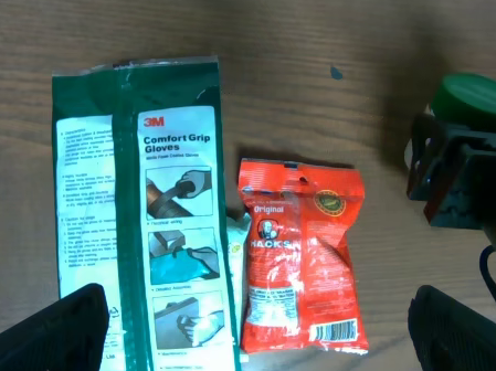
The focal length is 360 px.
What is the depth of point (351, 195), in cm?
31.5
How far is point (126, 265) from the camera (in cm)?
26.6
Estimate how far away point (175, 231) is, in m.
0.267
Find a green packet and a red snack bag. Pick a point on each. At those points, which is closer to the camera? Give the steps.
Green packet: at (141, 233), depth ≈ 26.7 cm
Red snack bag: at (302, 198), depth ≈ 30.2 cm
Comparison: 26.7 < 30.2
Closer: green packet
